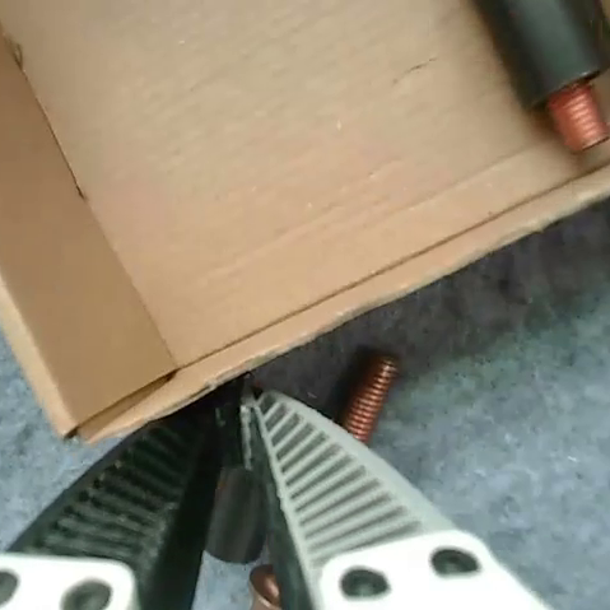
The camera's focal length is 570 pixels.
The longest measurement of the copper bolt at column 581, row 126 is around 13 millimetres.
From the lens, the cardboard box at column 182, row 185 is about 149 millimetres away.
